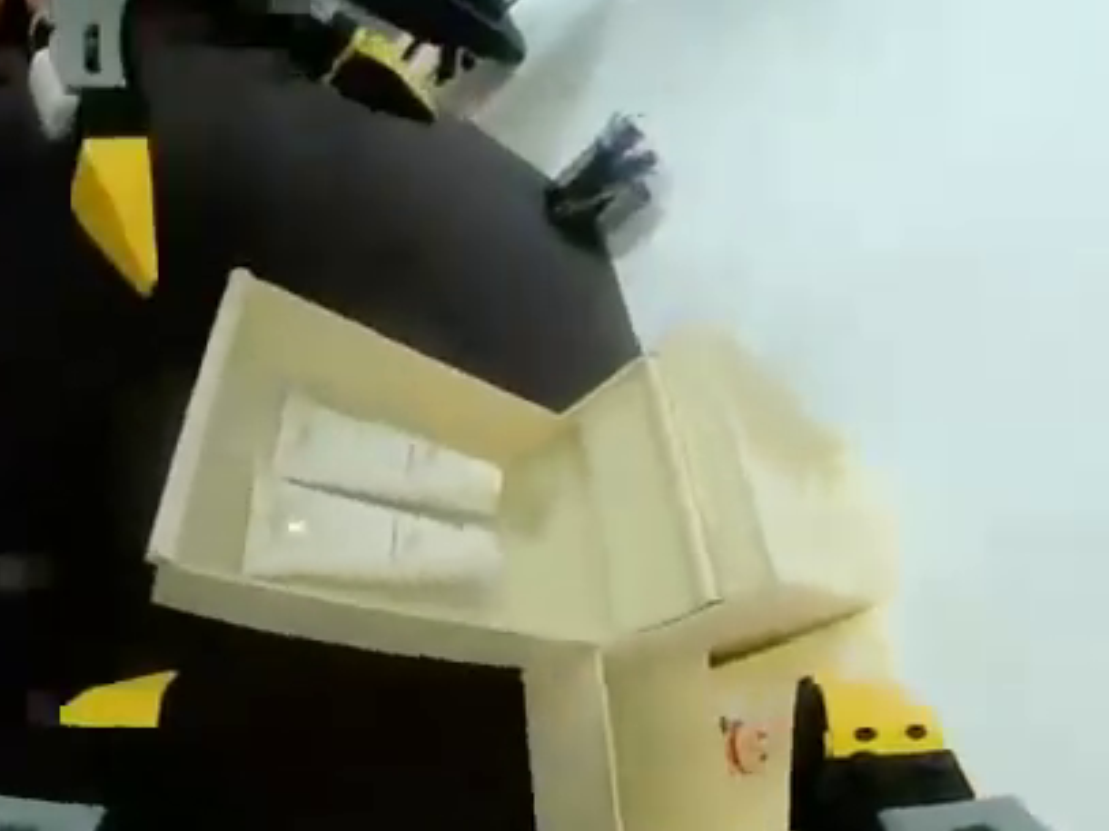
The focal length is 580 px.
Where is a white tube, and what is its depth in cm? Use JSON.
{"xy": [333, 450], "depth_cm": 26.6}
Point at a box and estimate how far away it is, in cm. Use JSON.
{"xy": [685, 524], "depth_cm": 23.5}
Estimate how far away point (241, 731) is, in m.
0.18
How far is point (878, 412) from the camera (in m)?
0.36
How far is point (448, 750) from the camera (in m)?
0.23
